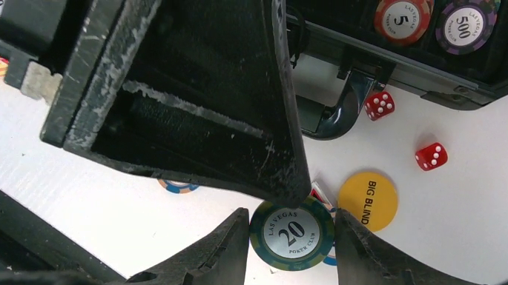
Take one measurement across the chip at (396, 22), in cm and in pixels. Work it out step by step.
Physical size ≈ 3.9 cm
Endpoints: (374, 22), (429, 22)
Size in pixels = 429 - 374 = 55 px
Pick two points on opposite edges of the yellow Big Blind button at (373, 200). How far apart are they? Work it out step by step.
Physical size ≈ 4.6 cm
Endpoints: (347, 180), (394, 216)
Size in pixels = sqrt((394 - 347)^2 + (216 - 180)^2) = 59 px
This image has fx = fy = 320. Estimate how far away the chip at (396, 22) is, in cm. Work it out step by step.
Depth = focal length * physical size / size in pixels = 320 * 3.9 / 55 = 22.7 cm
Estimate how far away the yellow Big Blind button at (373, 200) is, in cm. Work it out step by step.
Depth = focal length * physical size / size in pixels = 320 * 4.6 / 59 = 24.9 cm
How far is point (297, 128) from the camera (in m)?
0.109
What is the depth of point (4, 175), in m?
0.245
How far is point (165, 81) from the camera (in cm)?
8.6
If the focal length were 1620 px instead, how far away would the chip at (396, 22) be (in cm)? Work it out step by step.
Depth = focal length * physical size / size in pixels = 1620 * 3.9 / 55 = 114.9 cm
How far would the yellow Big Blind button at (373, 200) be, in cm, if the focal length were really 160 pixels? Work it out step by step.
Depth = focal length * physical size / size in pixels = 160 * 4.6 / 59 = 12.5 cm
